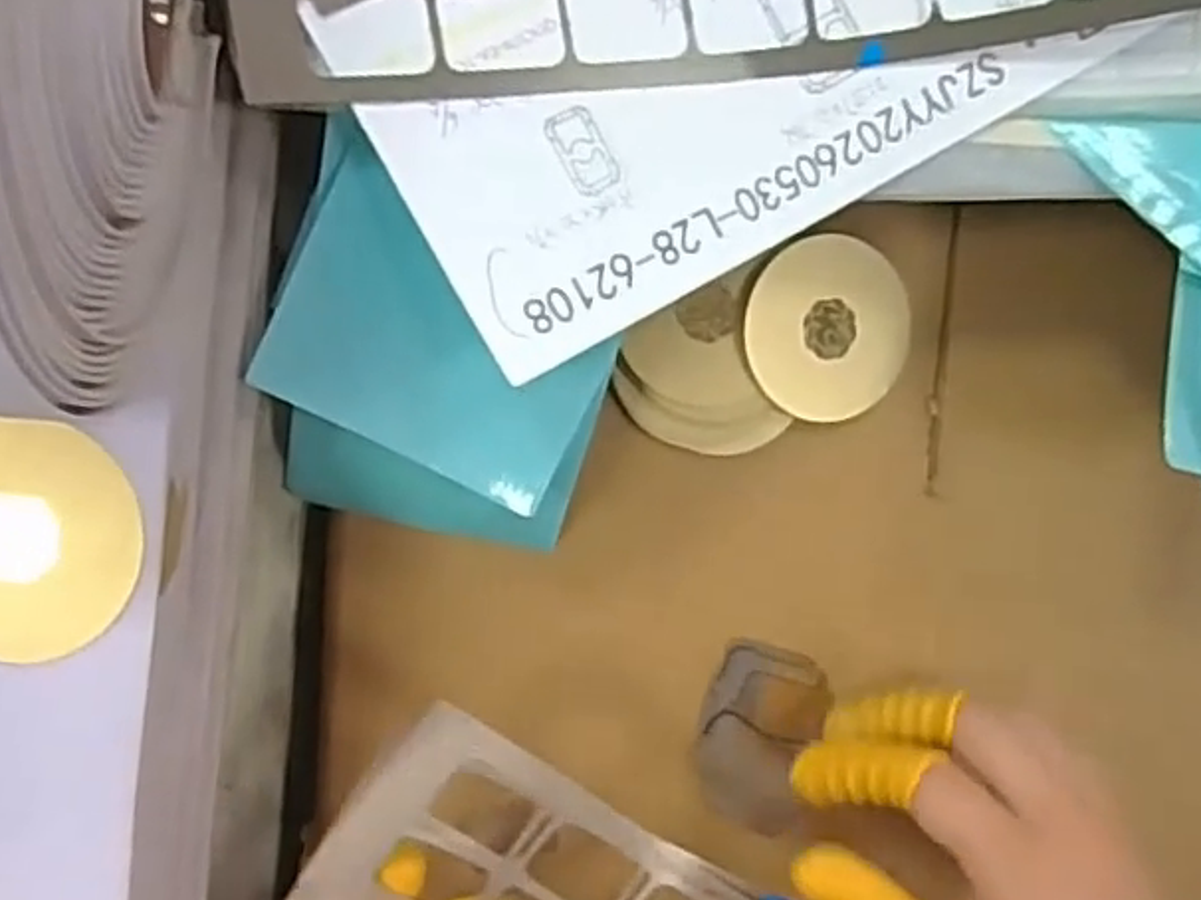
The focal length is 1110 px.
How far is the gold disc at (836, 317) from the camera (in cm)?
37.3
